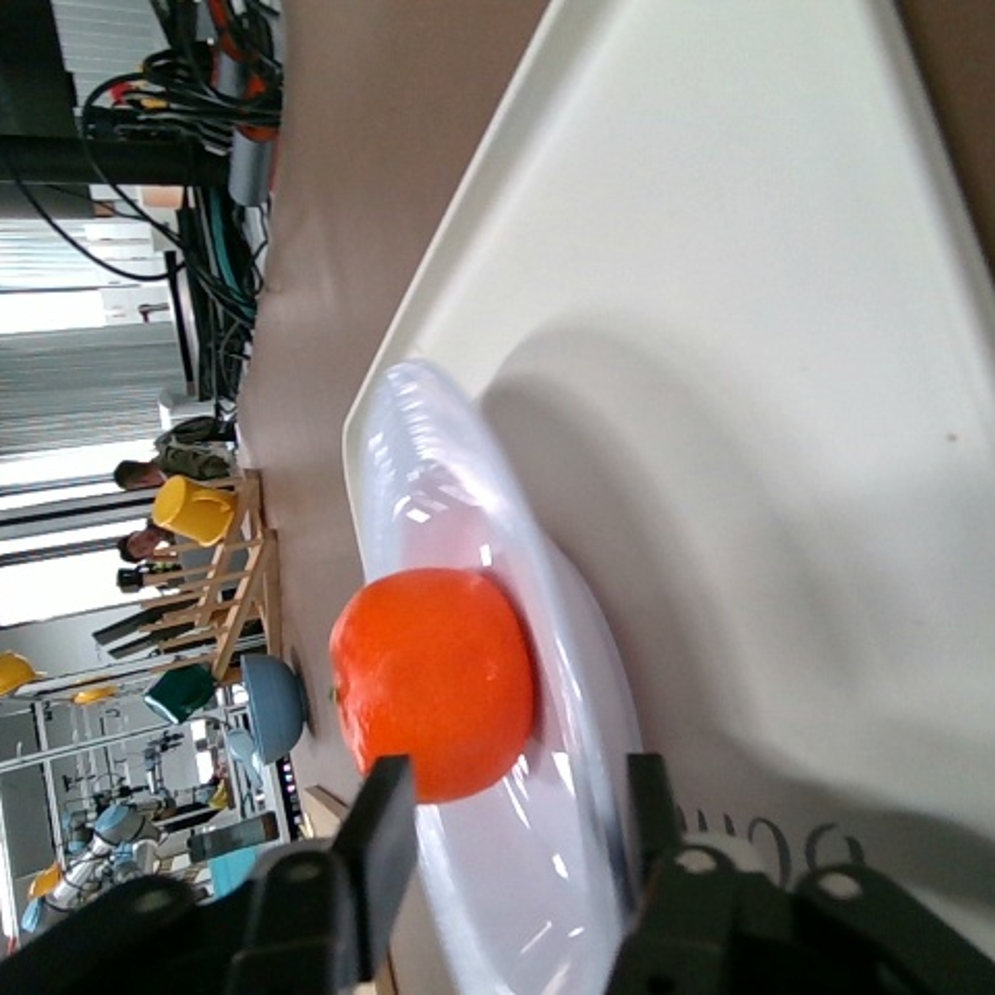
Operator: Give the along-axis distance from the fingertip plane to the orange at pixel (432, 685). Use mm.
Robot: Roughly 59 millimeters ahead of the tips.
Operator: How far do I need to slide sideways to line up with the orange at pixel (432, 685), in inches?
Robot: Probably 1.1 inches left.
